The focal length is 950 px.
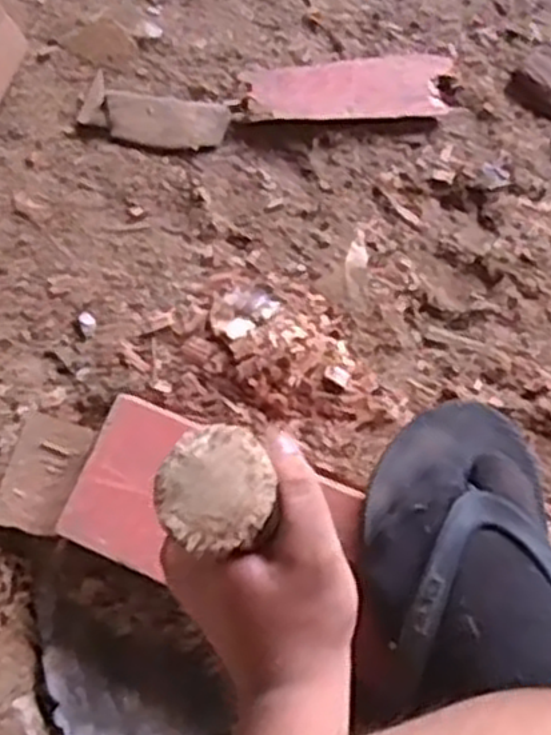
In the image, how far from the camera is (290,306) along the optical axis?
2.202 feet

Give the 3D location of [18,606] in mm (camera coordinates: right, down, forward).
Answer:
(-169, 156, 635)

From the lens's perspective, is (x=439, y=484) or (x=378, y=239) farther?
(x=378, y=239)

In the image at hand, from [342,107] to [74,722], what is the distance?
462 mm

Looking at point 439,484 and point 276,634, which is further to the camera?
point 439,484

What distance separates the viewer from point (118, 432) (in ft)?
2.00

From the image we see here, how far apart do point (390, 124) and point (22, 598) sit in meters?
0.42

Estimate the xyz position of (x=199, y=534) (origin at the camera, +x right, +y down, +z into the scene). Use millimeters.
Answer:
(-29, 62, 364)

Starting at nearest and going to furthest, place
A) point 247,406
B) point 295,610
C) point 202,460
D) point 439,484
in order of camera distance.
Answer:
point 202,460 < point 295,610 < point 439,484 < point 247,406

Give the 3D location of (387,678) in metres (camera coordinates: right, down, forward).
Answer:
(0.062, 0.173, 0.559)

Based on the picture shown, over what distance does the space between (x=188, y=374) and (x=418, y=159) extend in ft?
0.77

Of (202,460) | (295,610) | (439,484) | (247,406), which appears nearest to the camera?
(202,460)

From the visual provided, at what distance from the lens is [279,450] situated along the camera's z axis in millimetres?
425

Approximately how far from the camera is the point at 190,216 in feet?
2.25

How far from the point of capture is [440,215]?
699mm

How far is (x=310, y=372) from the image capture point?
25.55 inches

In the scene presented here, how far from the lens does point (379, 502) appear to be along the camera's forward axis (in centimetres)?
58.8

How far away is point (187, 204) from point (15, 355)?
0.16 m

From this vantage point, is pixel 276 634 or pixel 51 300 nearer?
pixel 276 634

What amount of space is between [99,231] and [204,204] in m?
0.08

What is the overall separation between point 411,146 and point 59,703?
45.4cm

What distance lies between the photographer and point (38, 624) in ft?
2.08

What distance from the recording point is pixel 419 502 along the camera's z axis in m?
0.56
